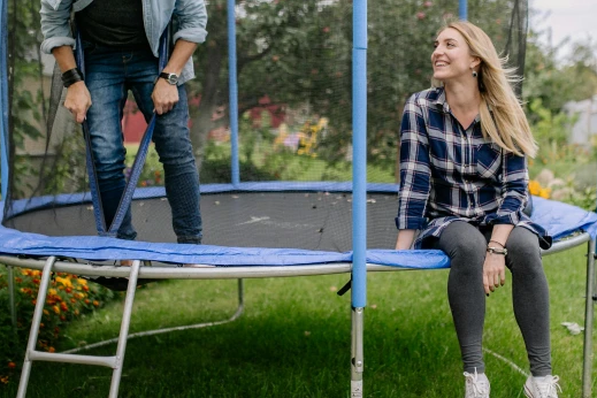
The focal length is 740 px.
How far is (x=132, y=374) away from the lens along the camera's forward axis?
231cm

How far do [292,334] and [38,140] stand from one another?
1.10 metres

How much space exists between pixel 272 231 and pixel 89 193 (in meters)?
0.56

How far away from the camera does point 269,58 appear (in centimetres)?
279

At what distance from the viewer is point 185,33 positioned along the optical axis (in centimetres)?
174

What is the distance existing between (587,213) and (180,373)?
1.30 meters

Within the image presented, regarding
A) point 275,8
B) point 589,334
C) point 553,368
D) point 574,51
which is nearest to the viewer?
point 589,334

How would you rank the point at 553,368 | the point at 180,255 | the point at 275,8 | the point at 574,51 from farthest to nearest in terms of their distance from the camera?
the point at 574,51 → the point at 275,8 → the point at 553,368 → the point at 180,255

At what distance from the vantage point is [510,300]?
3.05 metres

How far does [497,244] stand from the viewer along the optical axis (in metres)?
1.57

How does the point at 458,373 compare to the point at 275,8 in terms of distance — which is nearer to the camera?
the point at 458,373

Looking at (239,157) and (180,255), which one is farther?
(239,157)

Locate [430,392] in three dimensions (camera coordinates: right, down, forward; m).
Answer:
(0.37, 0.54, 2.07)

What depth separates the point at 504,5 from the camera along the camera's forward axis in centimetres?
223

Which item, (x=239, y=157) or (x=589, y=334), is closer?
(x=589, y=334)

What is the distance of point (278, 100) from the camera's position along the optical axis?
8.86 ft

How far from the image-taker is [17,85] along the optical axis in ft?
6.94

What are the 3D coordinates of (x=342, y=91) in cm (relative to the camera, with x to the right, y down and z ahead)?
(16, -39, 265)

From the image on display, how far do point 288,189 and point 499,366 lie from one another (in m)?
1.04

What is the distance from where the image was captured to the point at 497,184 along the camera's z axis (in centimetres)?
170

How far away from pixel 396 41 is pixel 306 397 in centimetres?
143

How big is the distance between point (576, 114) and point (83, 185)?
7.38 metres

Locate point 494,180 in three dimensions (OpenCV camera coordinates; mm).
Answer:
(454, -44, 1697)
